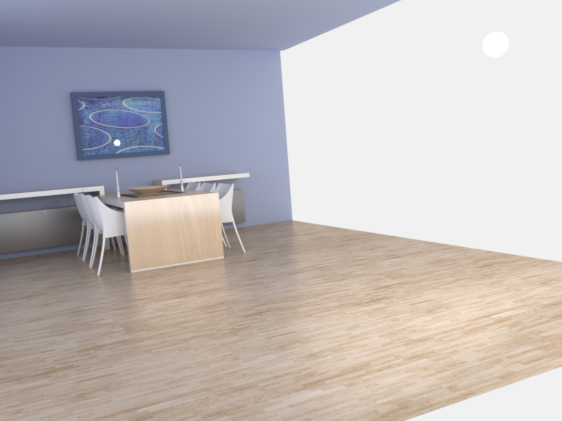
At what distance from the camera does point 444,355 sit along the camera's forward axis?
9.62ft

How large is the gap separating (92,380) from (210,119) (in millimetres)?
6006

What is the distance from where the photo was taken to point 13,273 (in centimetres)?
629

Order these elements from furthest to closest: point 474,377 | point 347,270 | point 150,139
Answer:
point 150,139 > point 347,270 > point 474,377

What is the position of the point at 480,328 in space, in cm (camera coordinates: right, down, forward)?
(115, 68, 329)

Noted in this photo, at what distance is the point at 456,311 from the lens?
3.66m

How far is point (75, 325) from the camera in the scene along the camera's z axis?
13.2 ft

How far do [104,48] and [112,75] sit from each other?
36 cm

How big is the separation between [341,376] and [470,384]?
0.59m

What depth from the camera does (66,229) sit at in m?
7.66

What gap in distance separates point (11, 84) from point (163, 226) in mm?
3177

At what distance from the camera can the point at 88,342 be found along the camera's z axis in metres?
3.61

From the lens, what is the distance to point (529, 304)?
370 centimetres

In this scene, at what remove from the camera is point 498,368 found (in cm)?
272

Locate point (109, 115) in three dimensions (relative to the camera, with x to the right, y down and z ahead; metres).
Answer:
(-2.34, -1.30, 7.83)

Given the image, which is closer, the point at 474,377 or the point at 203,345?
the point at 474,377

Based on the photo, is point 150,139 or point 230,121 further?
point 230,121

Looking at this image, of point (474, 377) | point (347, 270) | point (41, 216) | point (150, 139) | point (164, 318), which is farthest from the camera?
point (150, 139)

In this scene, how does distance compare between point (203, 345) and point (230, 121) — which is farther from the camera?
point (230, 121)

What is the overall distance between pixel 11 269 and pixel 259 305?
148 inches

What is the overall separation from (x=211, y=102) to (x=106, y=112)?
5.06ft

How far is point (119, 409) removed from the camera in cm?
259

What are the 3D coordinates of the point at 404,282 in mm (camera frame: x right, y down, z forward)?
(980, 570, 4537)
